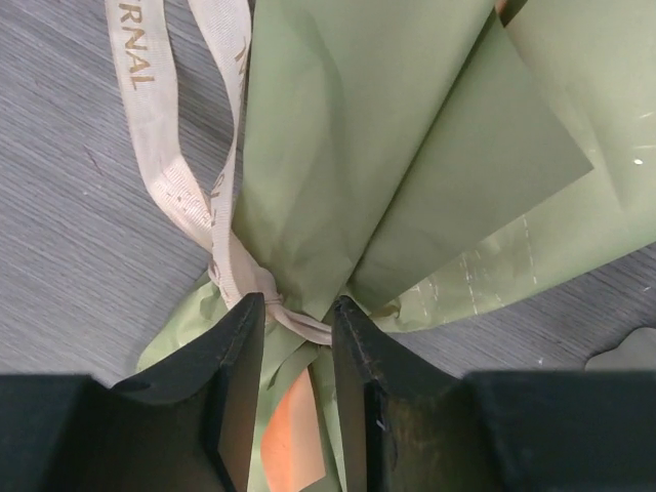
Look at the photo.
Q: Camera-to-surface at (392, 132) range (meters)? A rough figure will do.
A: 0.12 m
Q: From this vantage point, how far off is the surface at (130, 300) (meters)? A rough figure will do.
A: 0.24 m
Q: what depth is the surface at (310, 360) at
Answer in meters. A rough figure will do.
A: 0.16 m
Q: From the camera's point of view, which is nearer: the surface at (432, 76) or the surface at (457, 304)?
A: the surface at (432, 76)
